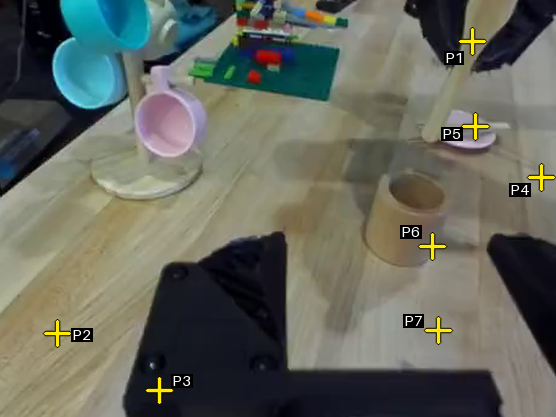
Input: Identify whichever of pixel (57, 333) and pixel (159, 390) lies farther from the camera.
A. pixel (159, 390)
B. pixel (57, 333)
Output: B.
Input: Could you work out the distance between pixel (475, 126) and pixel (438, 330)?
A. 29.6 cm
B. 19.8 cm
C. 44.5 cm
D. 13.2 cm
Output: A.
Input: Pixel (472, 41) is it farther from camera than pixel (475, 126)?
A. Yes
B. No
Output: B.
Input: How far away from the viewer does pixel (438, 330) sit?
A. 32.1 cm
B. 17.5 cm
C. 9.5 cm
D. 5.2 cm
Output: A.
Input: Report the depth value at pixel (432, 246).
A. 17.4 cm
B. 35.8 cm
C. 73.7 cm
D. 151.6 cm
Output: B.
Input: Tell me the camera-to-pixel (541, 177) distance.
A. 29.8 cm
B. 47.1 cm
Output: B.
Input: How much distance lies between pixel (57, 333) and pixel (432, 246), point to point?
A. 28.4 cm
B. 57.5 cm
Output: A.
